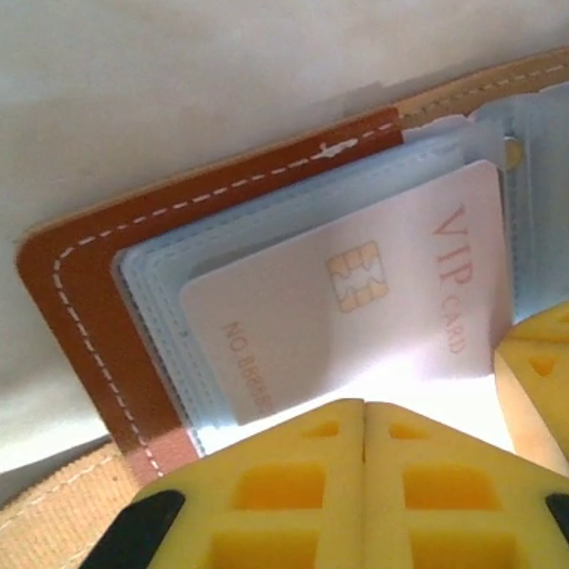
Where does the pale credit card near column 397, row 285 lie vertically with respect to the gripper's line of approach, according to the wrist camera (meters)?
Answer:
0.018 metres up.
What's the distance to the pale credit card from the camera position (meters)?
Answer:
0.099 metres.
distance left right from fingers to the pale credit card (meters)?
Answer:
0.005 metres right.
